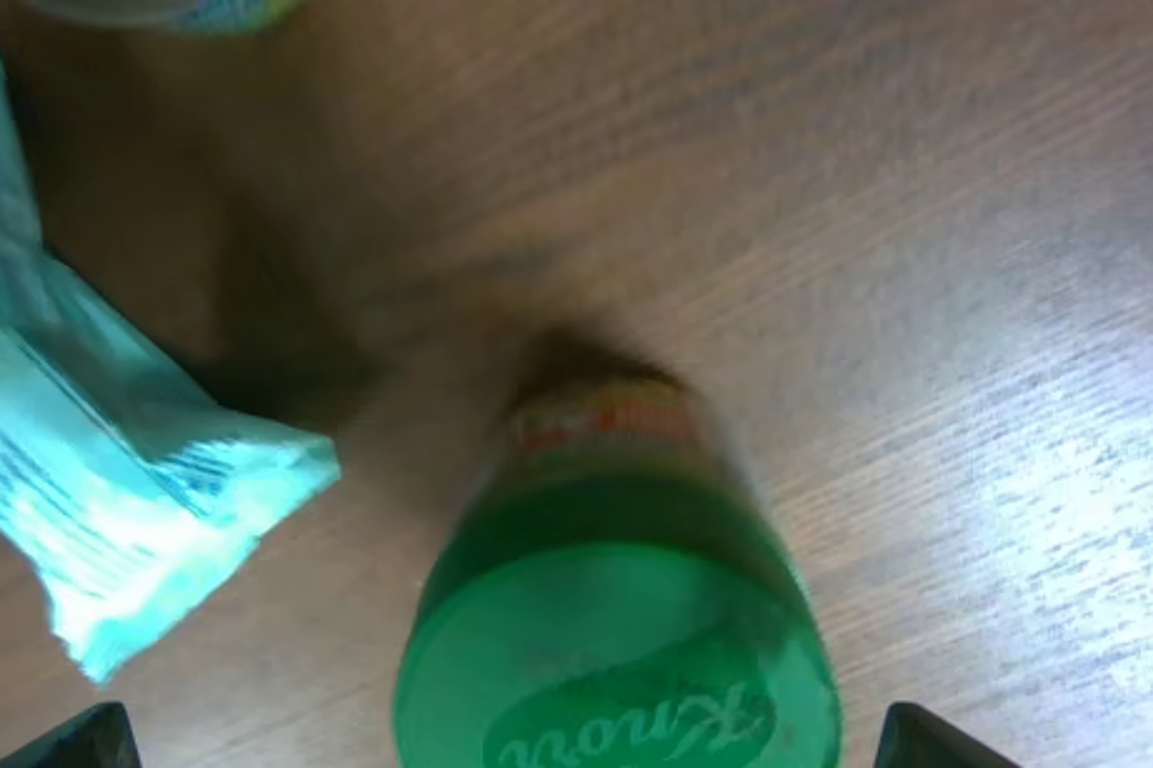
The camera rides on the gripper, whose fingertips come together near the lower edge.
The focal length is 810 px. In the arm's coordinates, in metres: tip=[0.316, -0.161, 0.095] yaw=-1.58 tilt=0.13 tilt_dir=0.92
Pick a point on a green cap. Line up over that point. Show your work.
Green cap: at (621, 704)
Going straight down, the gripper lands at: (525, 642)
Gap right in the picture ≈ 0.014 m
Gap up in the picture ≈ -0.010 m
Picture right, in the arm's axes = (cos(yaw), sin(yaw)) = (cos(-1.58), sin(-1.58)) = (-0.009, -1.000)
Picture up, in the arm's axes = (-sin(yaw), cos(yaw)) = (1.000, -0.009)
Move = gap right · picture right + gap up · picture up = 0.014 · (-0.009, -1.000) + (-0.010) · (1.000, -0.009) = (-0.010, -0.014) m
New position = tip + move = (0.316, -0.161) + (-0.010, -0.014) = (0.306, -0.175) m
Length of the move = √((-0.010)² + (-0.014)²) = 0.017 m
Lined up to begin with (within 0.02 m)? 0.017 < 0.02, so yes
